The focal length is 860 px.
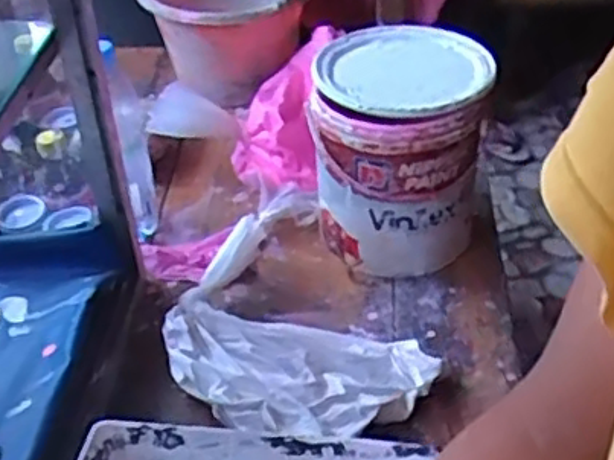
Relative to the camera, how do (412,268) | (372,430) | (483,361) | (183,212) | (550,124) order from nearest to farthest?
1. (372,430)
2. (483,361)
3. (412,268)
4. (183,212)
5. (550,124)

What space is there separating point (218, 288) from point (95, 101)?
24.2cm

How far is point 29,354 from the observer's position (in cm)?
79.6

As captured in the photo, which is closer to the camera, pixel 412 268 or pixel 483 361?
pixel 483 361

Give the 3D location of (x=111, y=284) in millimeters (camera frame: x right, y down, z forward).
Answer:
(-193, 54, 842)

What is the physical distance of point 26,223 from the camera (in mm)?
940

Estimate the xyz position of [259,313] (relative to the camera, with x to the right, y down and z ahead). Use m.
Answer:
(-0.048, 0.084, 0.865)

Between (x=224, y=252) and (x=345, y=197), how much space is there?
0.14 metres

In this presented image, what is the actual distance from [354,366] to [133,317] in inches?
8.90

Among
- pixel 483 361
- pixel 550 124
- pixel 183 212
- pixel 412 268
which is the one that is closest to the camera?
pixel 483 361

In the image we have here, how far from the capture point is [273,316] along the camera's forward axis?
857mm

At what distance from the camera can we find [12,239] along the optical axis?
88.0cm

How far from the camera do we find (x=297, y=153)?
3.395 feet

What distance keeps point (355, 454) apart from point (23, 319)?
0.37 m

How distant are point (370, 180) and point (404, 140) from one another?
6.2 cm

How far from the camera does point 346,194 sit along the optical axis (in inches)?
34.09

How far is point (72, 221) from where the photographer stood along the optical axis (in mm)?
947

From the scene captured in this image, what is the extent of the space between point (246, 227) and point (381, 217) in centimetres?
14.6

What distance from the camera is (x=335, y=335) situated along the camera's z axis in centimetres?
83.1

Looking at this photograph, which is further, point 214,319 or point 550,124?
point 550,124

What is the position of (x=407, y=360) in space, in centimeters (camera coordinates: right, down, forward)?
(9.3, 12.1, 80.5)

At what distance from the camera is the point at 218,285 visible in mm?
903

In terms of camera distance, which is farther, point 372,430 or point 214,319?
point 214,319
